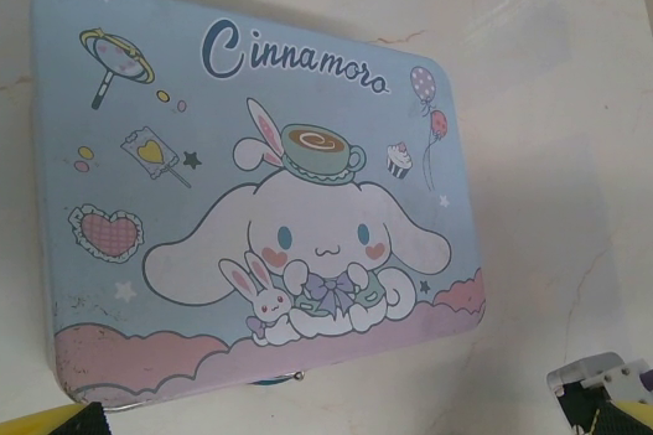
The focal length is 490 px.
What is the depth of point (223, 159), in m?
0.163
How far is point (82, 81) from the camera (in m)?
0.141
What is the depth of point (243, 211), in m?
0.164
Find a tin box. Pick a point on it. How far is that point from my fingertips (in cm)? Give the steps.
Where the fingertips would meet: pixel (347, 427), depth ≈ 9.4 cm
Tin box: pixel (252, 184), depth ≈ 16.7 cm
Forward = object depth - fingertip depth = 16.7 - 9.4 = 7.3 cm
Right of the fingertips ≈ -3.1 cm
Down from the fingertips ≈ -5.6 cm
Distance = √(forward² + right² + down²) = √(7.3² + (-3.1)² + (-5.6)²) = 9.7 cm
